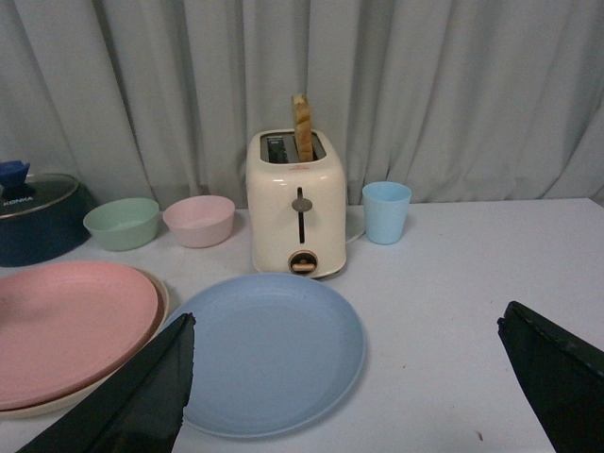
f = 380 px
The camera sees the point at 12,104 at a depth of 23.5 inches.
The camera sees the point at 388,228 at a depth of 23.5 inches.
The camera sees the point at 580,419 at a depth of 3.0 inches.
